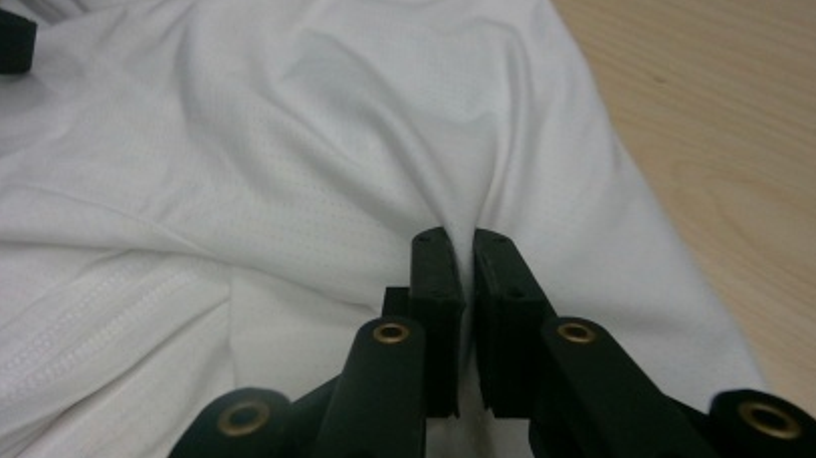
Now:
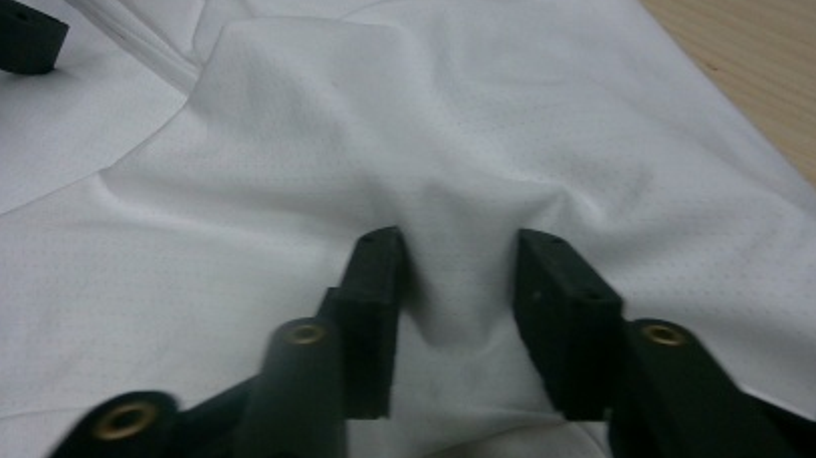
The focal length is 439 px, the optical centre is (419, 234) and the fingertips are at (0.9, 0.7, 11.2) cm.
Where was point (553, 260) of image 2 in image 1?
[489, 259]
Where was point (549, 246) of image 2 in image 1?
[491, 245]
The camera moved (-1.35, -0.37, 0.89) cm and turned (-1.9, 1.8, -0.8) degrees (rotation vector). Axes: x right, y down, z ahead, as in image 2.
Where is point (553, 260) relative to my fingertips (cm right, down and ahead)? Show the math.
Match in image 1: (489, 259)
Lens distortion: small
Corrected for the turn = (489, 259) rotated by (1.9, -1.8, 0.8) degrees = (475, 245)
Parallax in x = 475 - 553 = -78 px
Pixels from centre = 475 - 419 = 56 px
Depth = (focal length * move right - pixels from centre * move ahead) / parallax = (439 * (-1.35) - 56 * 0.89) / (-78) = (-592.65 - 49.84) / (-78) = -642.49 / (-78) = 8.2 cm
Right of the camera = (x - centre x) * depth / focal length = (553 - 419) * 8.2 / 439 = 2.5 cm
Down from the camera = (y - centre y) * depth / focal length = (260 - 234) * 8.2 / 439 = 0.5 cm
From the fingertips = (right, down, depth) - fingertips = (2.5, 0.5, 8.2) - (0.9, 0.7, 11.2) = (1.6, -0.2, -3.0) cm
Between the fingers? maybe
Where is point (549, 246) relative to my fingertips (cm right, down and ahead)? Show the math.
Match in image 1: (491, 245)
Lens distortion: small
Corrected for the turn = (491, 245) rotated by (1.9, -1.8, 0.8) degrees = (477, 231)
Parallax in x = 477 - 549 = -72 px
Pixels from centre = 477 - 419 = 58 px
Depth = (focal length * move right - pixels from centre * move ahead) / parallax = (439 * (-1.35) - 58 * 0.89) / (-72) = (-592.65 - 51.62) / (-72) = -644.27 / (-72) = 8.9 cm
Right of the camera = (x - centre x) * depth / focal length = (549 - 419) * 8.9 / 439 = 2.6 cm
Down from the camera = (y - centre y) * depth / focal length = (246 - 234) * 8.9 / 439 = 0.2 cm
From the fingertips = (right, down, depth) - fingertips = (2.6, 0.2, 8.9) - (0.9, 0.7, 11.2) = (1.7, -0.5, -2.3) cm
Between the fingers? maybe
